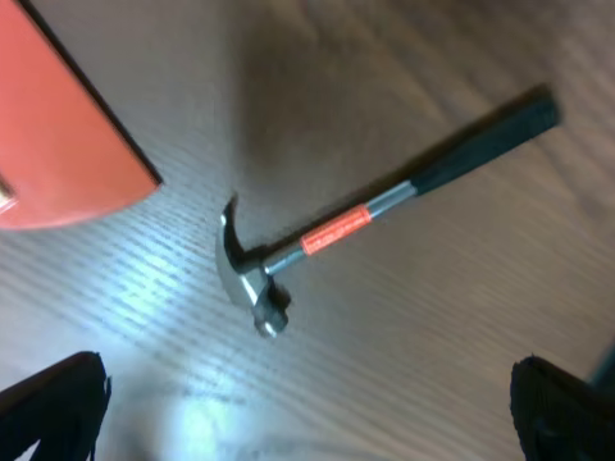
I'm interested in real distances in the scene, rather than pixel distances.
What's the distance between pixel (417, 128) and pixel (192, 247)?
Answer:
12.5 cm
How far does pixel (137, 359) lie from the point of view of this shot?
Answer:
21.8 cm
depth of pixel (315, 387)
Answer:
23.4 cm
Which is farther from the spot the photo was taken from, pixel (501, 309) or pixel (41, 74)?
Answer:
pixel (501, 309)
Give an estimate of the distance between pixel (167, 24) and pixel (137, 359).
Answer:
16.4 cm
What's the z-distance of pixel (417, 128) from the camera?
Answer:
20.3 cm
